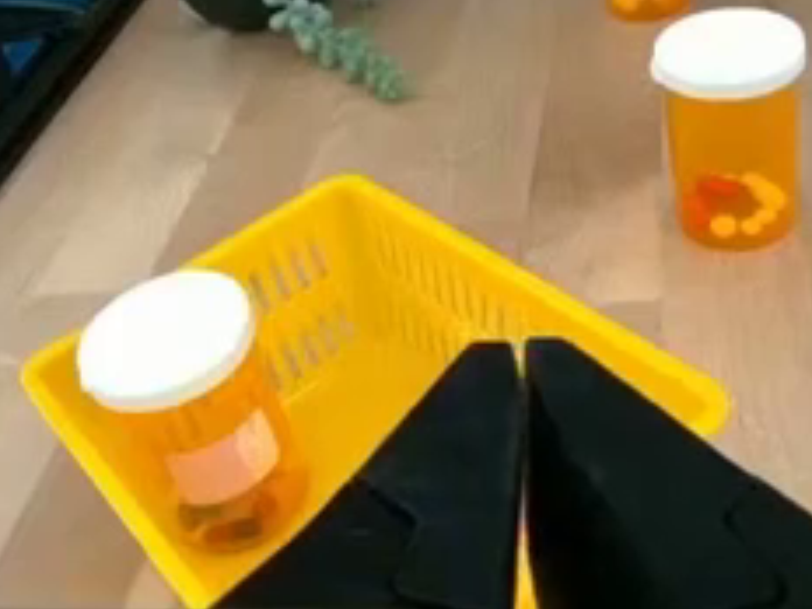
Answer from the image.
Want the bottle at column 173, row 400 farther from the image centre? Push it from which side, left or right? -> right
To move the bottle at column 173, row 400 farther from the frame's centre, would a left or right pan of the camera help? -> right
